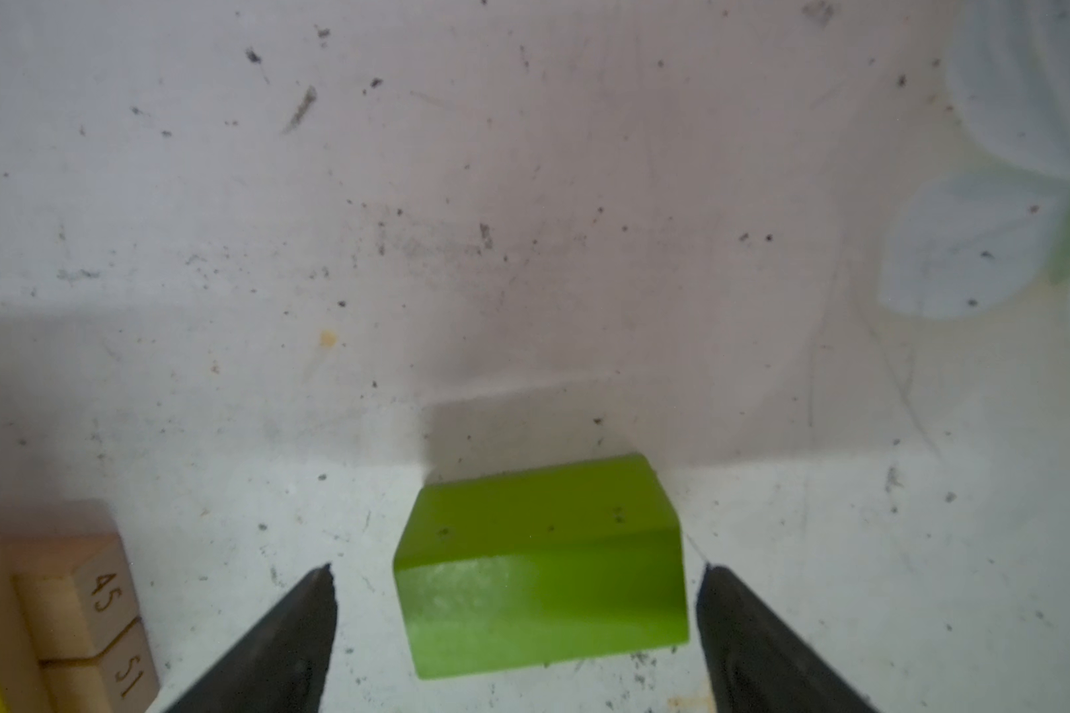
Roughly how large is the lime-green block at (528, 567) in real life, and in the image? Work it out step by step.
True span ≈ 5.9 cm
Endpoints: (396, 586), (682, 546)
Span in the image = √((682 − 396)² + (586 − 546)²) = 289 px
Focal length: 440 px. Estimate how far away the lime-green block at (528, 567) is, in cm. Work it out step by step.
Distance from the camera = focal length × true span / span in the image = 440 × 5.9 / 289 = 9.0 cm
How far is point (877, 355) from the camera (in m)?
0.113
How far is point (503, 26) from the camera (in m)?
0.098
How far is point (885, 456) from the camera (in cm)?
11.8
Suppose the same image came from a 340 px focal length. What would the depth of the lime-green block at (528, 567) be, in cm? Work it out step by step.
Distance from the camera = focal length × true span / span in the image = 340 × 5.9 / 289 = 6.9 cm
